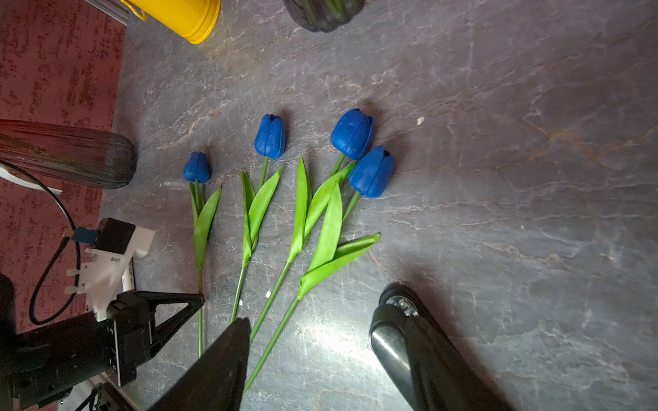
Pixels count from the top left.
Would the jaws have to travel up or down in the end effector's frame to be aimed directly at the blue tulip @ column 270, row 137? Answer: up
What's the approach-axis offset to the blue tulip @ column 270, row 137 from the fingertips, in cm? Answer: 19.5
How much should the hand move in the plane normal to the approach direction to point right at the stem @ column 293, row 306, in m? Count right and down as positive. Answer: -0.035, 0.119
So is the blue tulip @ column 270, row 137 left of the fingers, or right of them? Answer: left
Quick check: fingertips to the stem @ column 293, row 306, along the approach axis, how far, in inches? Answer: 4.5
